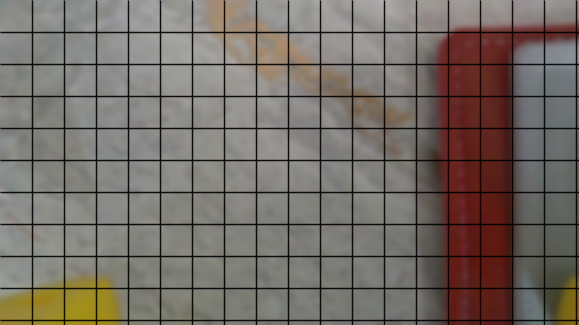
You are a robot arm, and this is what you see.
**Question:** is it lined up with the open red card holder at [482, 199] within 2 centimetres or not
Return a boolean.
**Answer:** false

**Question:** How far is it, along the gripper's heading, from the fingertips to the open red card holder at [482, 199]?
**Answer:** 1.5 centimetres

